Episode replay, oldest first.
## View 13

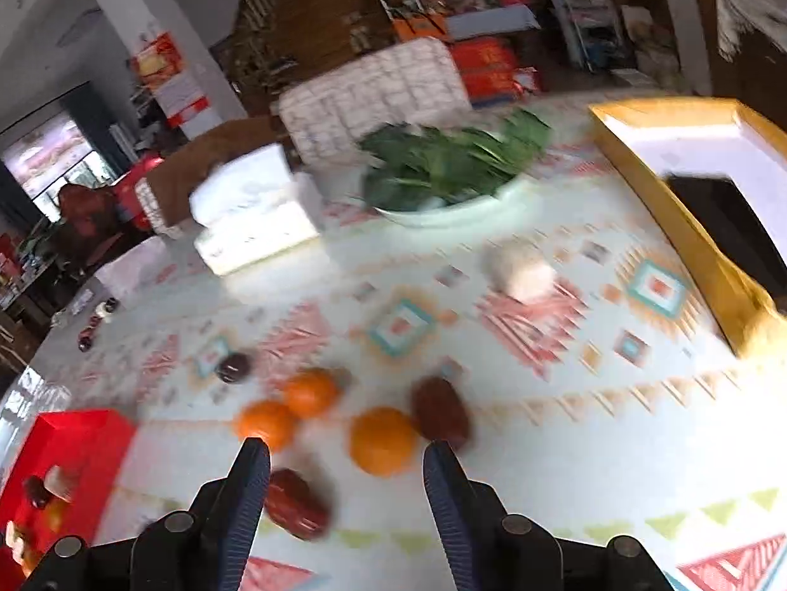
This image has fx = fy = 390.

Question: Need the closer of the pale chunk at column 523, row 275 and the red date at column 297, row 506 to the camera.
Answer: the red date

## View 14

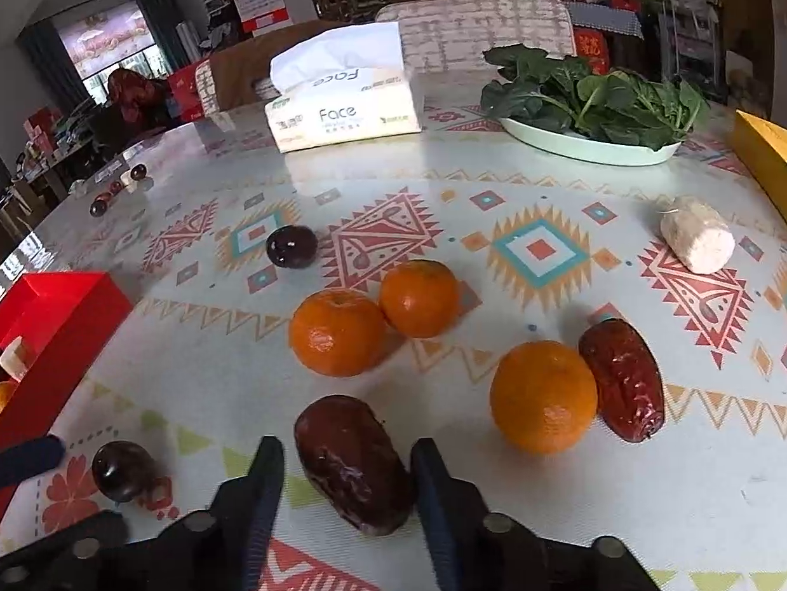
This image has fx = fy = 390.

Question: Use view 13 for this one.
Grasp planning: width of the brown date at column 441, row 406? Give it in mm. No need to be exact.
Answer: 28 mm

